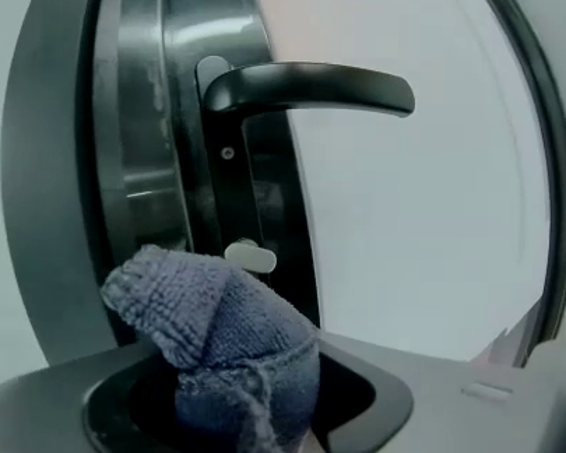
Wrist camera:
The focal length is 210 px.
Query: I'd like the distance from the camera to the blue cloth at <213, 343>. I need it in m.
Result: 0.066
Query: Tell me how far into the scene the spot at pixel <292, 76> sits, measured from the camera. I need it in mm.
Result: 81
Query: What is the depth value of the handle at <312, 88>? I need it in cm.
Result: 8.4
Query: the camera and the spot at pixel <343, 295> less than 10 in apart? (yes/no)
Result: Yes
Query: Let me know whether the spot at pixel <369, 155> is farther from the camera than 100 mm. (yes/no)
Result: Yes
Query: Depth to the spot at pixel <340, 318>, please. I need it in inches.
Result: 7.0
